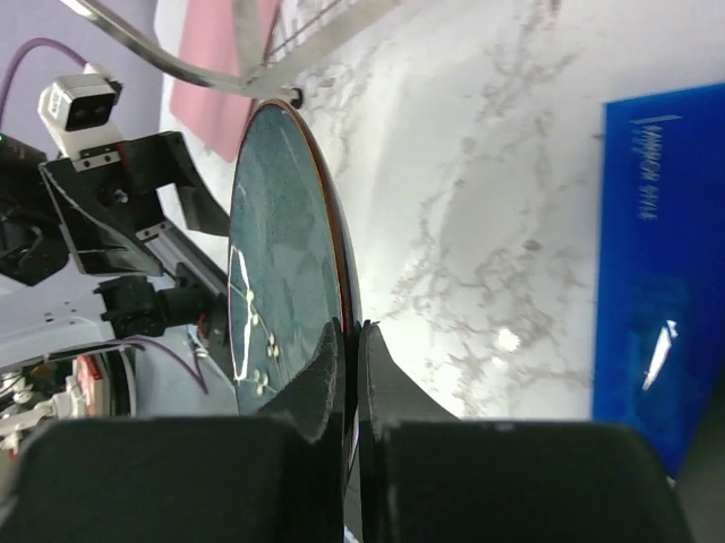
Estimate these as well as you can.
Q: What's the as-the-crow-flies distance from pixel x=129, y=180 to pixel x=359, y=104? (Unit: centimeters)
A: 23.2
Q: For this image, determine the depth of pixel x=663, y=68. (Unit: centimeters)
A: 25.3
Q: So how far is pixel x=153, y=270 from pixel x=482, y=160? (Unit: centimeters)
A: 28.0
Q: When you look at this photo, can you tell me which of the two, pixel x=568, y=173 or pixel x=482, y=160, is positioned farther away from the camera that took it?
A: pixel x=482, y=160
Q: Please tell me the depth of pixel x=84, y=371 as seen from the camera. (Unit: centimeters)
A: 108.7
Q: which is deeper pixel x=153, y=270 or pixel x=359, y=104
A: pixel x=359, y=104
